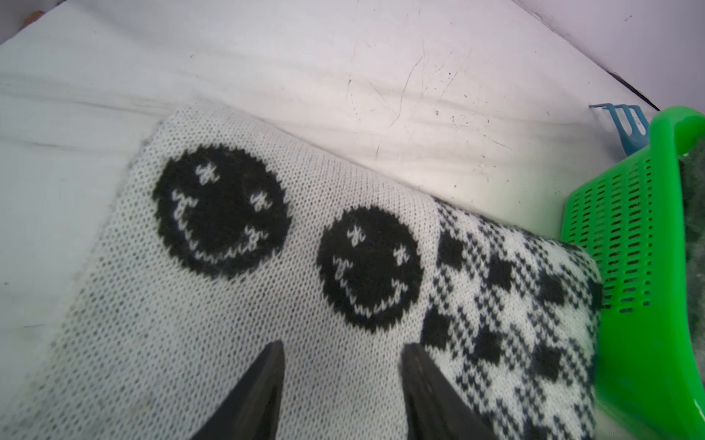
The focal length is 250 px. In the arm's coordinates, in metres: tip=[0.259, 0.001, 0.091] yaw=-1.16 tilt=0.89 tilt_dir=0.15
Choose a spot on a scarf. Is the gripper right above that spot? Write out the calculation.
Scarf: at (267, 304)
Where the gripper would land: (329, 348)
Error right in the image: about -0.032 m
Error up in the image: about 0.018 m
Image right, in the arm's axes = (cos(yaw), sin(yaw)) = (cos(-1.16), sin(-1.16)) = (0.399, -0.917)
Image up, in the arm's axes = (-sin(yaw), cos(yaw)) = (0.917, 0.399)
Move = error right * image right + error up * image up = -0.032 * (0.399, -0.917) + 0.018 * (0.917, 0.399) = (0.004, 0.037) m
New position = tip + move = (0.259, 0.001) + (0.004, 0.037) = (0.263, 0.038) m
Length of the move = sqrt(0.004^2 + 0.037^2) = 0.037 m
Lined up (within 0.02 m)? 0.037 >= 0.02, so no
